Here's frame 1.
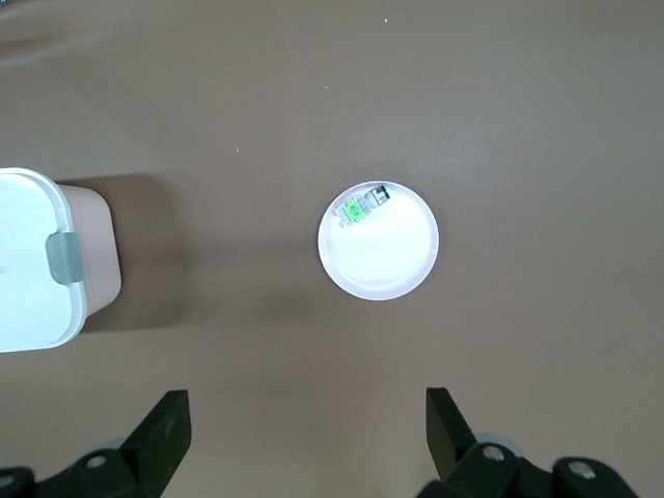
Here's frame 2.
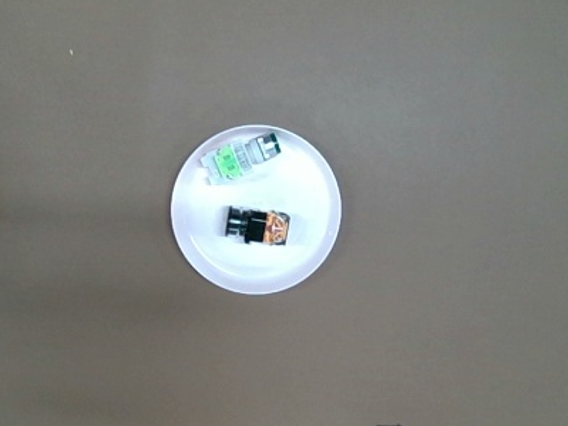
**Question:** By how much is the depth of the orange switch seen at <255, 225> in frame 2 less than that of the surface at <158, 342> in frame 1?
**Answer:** 3.6 inches

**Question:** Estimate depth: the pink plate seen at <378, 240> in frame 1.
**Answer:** around 24.8 inches

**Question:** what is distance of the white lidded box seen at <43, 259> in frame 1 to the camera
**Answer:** around 20.0 inches

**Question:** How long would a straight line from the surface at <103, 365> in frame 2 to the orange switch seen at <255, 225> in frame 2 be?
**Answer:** around 9.6 inches

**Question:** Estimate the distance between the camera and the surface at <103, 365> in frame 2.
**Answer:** around 24.4 inches

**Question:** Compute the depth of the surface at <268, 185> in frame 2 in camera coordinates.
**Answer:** around 24.0 inches

